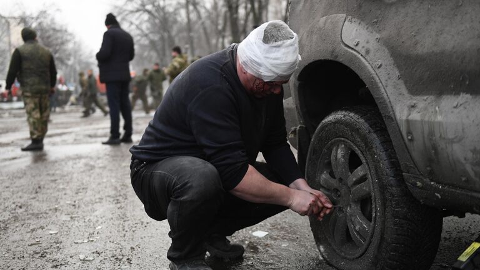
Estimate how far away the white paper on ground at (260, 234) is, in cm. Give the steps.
Opposite edges: (252, 232), (266, 235)
Actual span ≈ 9.9 cm
Span in pixels = sqrt((266 - 252)^2 + (235 - 232)^2) = 14 px
Focal length ≈ 520 px
Distance = focal length * actual span / span in pixels = 520 * 9.9 / 14 = 367.7 cm
